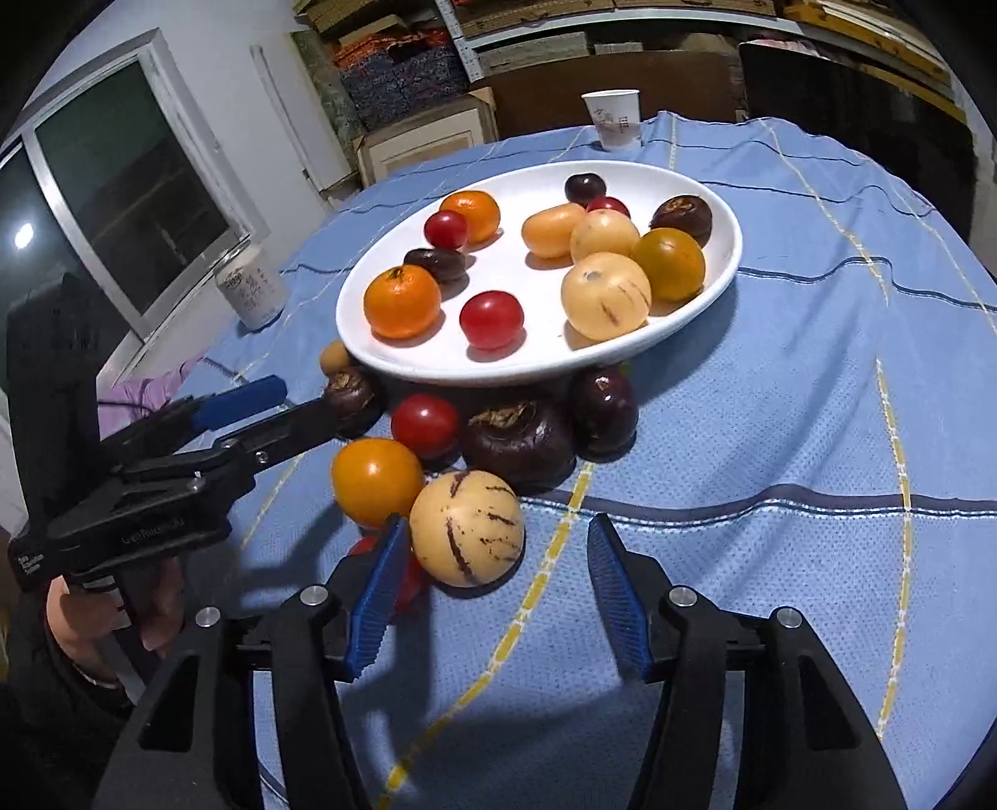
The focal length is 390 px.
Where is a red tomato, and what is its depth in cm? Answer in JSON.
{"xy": [493, 316], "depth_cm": 17.4}
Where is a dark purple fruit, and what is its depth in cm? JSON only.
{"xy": [686, 212], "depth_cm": 18.0}
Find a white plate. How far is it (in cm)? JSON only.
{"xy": [441, 358], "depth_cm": 20.1}
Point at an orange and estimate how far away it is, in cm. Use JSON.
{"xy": [483, 215], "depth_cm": 25.1}
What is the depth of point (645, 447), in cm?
14.4
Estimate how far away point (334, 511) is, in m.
0.171
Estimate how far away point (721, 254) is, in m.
0.162
